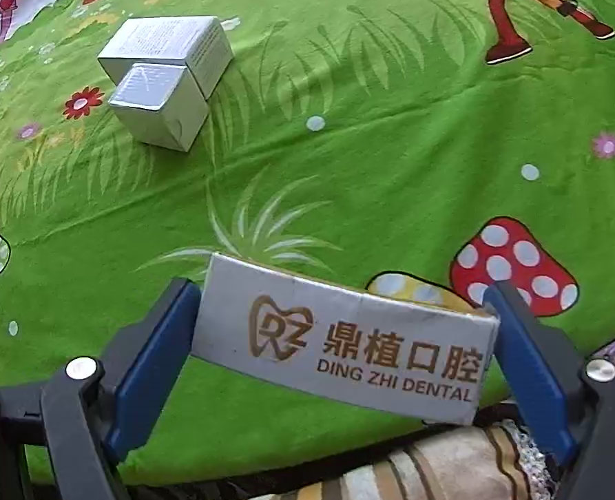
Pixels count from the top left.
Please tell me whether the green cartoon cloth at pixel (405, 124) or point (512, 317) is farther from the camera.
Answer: That's the green cartoon cloth at pixel (405, 124).
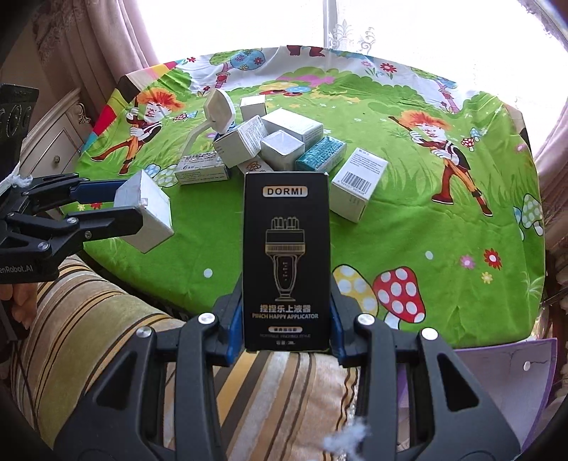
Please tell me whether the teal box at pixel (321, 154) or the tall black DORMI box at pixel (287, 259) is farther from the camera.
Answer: That's the teal box.
